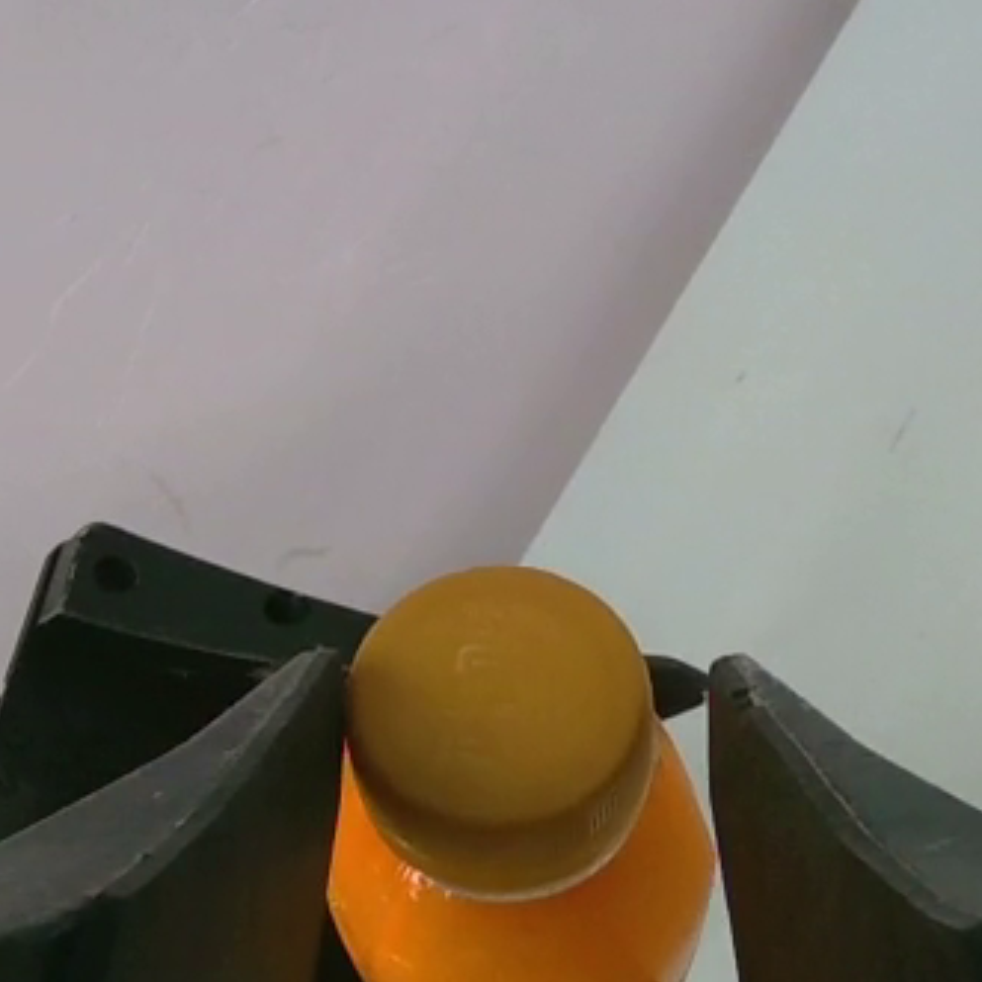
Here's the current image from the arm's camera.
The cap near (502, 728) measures 1.5 inches across.
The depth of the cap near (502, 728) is 5.6 inches.
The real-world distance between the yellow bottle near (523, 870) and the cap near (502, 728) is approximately 0.7 inches.
